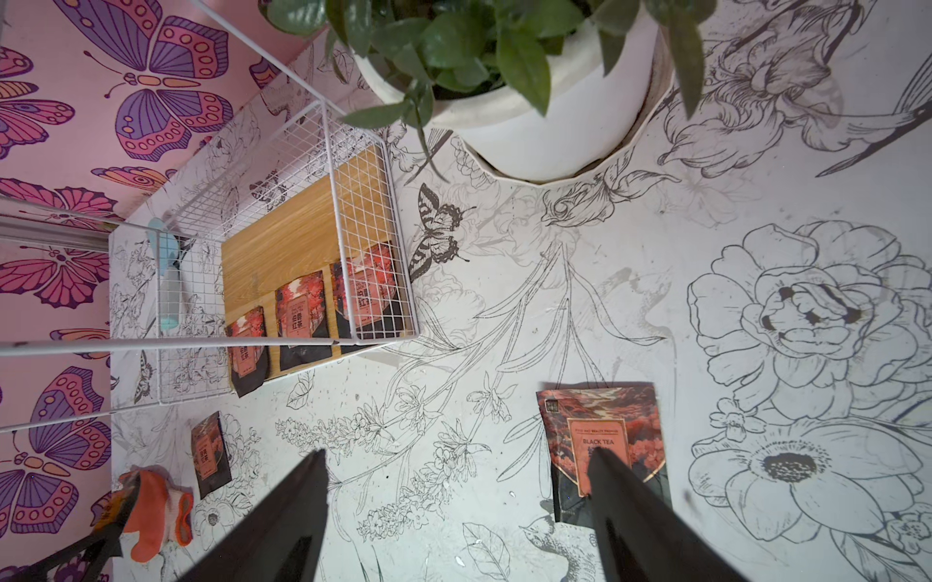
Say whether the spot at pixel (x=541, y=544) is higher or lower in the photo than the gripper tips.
lower
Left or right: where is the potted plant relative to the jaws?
right
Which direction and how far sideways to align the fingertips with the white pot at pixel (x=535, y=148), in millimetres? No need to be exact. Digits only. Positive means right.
+44
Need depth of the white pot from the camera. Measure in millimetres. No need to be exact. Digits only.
192
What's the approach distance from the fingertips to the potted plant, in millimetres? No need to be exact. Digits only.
40
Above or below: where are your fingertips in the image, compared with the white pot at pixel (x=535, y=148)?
below
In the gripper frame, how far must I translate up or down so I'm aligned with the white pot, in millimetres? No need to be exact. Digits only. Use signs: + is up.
+69
